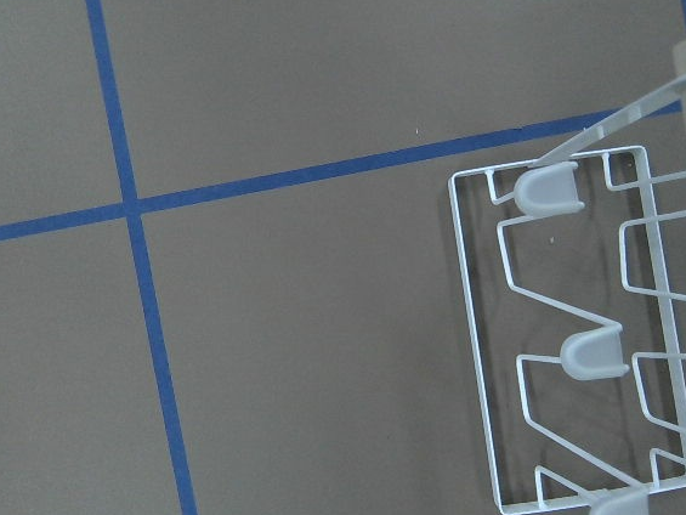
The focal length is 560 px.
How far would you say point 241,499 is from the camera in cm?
38.1

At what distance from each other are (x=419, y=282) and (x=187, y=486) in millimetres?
210

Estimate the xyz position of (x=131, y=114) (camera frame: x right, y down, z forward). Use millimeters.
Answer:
(-144, -97, 391)

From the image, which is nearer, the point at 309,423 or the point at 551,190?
the point at 551,190

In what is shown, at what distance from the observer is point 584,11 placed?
387 mm

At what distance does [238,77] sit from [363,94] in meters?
0.086

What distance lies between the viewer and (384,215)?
38.5 cm

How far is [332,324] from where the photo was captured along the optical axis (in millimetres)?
383

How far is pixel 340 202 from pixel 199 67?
0.438ft

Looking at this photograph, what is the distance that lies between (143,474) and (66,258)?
15.6 cm

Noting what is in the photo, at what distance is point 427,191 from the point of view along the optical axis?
385mm

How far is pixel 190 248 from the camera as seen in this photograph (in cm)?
38.8

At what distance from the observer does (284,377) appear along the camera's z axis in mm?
383

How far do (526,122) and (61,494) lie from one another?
0.407 m

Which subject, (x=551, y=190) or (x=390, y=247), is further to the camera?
(x=390, y=247)

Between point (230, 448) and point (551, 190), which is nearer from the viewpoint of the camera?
point (551, 190)

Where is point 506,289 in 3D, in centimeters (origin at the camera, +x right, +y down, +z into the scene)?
(11.2, 2.2, 38.1)

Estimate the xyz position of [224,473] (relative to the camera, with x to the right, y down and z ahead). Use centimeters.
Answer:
(-8.1, 14.6, 38.2)

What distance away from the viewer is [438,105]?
0.387 metres

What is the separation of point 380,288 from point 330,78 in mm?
148

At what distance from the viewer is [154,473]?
0.383m
